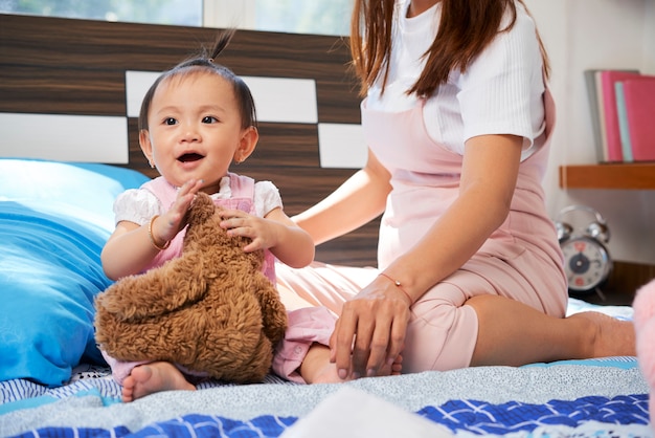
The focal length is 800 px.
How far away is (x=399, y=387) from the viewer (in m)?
0.98

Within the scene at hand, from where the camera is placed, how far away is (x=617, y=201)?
11.0 feet

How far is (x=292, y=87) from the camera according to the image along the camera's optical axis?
2.43m

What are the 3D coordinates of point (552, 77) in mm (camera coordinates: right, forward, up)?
(913, 3223, 574)

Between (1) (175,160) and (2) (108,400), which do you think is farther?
(1) (175,160)

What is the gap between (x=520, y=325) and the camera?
4.04 feet

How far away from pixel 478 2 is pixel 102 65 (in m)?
1.24

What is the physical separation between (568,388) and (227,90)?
69cm

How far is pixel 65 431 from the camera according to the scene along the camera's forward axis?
76 centimetres

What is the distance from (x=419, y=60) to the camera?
5.05 feet

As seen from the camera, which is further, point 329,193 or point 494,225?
point 329,193

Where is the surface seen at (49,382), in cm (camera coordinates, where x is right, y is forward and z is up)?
(-38, 109, -23)

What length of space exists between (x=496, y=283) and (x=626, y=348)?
0.86 ft

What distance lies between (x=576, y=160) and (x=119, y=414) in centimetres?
276

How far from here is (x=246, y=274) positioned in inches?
43.6

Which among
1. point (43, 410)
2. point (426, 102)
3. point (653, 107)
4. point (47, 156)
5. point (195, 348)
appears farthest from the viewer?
point (653, 107)

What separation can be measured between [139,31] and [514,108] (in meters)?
1.35

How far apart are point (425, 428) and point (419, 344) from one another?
0.52 metres

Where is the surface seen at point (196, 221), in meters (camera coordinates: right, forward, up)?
(-0.19, 1.13, 0.00)

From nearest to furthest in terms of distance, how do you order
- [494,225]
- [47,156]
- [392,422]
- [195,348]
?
[392,422] < [195,348] < [494,225] < [47,156]

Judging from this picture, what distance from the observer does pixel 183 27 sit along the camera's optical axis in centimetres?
234

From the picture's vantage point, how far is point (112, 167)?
2053 millimetres

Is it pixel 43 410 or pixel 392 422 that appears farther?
pixel 43 410
